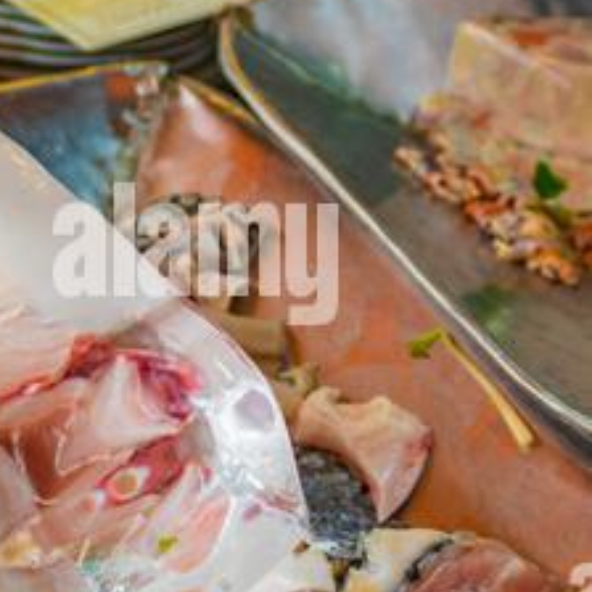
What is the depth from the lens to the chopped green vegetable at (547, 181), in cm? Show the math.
Edge pixels: (544, 160), (544, 202)
Real size parallel to the image plane ≈ 3.0 cm
Size in the image = 202 − 160 = 42 px
Focal length ≈ 1520 px
Distance = focal length × real size / size in the image = 1520 × 3.0 / 42 = 108.6 cm
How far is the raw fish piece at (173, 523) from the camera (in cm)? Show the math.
Edge pixels: (207, 470), (139, 558)
Real size parallel to the image plane ≈ 4.6 cm
Size in the image = √((207 − 139)² + (558 − 470)²) = 111 px
Distance = focal length × real size / size in the image = 1520 × 4.6 / 111 = 63.0 cm
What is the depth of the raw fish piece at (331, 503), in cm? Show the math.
Edge pixels: (324, 451), (348, 560)
Real size parallel to the image plane ≈ 5.6 cm
Size in the image = √((348 − 324)² + (560 − 451)²) = 112 px
Distance = focal length × real size / size in the image = 1520 × 5.6 / 112 = 76.0 cm
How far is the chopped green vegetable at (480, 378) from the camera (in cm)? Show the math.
Edge pixels: (414, 338), (536, 443)
Real size parallel to the image plane ≈ 8.7 cm
Size in the image = √((536 − 414)² + (443 − 338)²) = 161 px
Distance = focal length × real size / size in the image = 1520 × 8.7 / 161 = 82.1 cm
